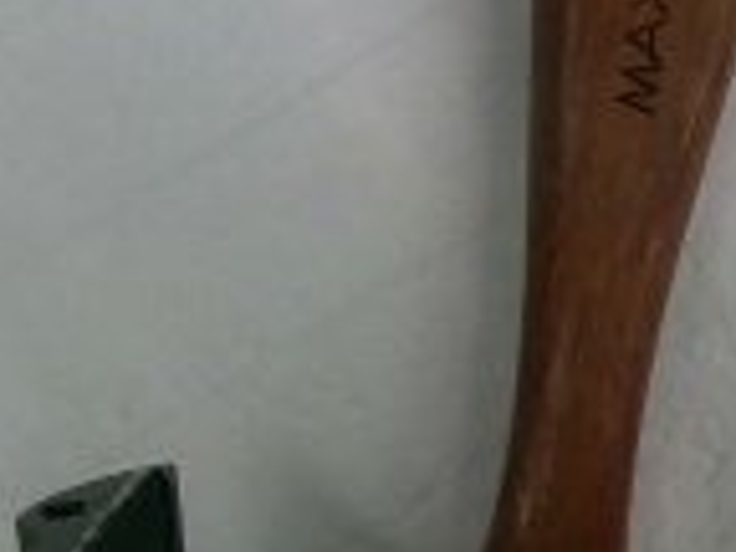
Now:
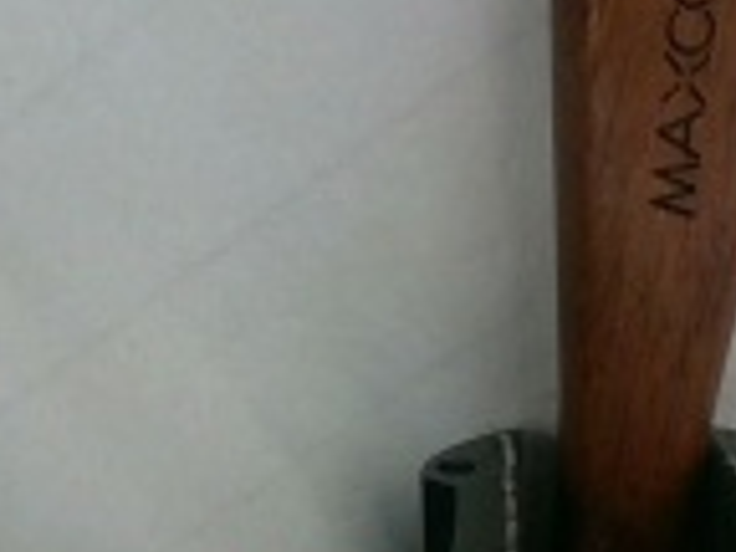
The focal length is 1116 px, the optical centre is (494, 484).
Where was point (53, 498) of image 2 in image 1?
[29, 379]
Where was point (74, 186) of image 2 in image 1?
[79, 77]
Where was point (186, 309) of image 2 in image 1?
[176, 200]
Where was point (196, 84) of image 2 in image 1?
out of view
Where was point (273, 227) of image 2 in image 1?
[264, 127]
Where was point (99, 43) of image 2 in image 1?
out of view
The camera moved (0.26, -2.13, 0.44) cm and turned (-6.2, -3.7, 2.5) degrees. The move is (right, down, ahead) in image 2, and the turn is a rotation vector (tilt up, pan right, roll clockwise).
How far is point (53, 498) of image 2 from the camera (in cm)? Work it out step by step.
In image 1: (29, 379)
Lens distortion: small
Without the rotation = (29, 379) rotated by (6.2, 3.7, -2.5) degrees = (99, 278)
Shift in y = 278 - 498 = -220 px
Pixels from centre = 278 - 484 = -206 px
Depth = (focal length * move down - pixels from centre * move ahead) / shift = (1116 * (-2.13) - (-206) * 0.44) / (-220) = (-2377.08 - (-90.64)) / (-220) = -2286.44 / (-220) = 10.4 cm
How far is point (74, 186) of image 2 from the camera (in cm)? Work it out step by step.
In image 1: (79, 77)
Lens distortion: small
Without the rotation = (79, 77) rotated by (6.2, 3.7, -2.5) degrees = (122, -37)
Shift in y = -37 - 186 = -223 px
Pixels from centre = -37 - 484 = -521 px
Depth = (focal length * move down - pixels from centre * move ahead) / shift = (1116 * (-2.13) - (-521) * 0.44) / (-223) = (-2377.08 - (-229.24)) / (-223) = -2147.84 / (-223) = 9.6 cm
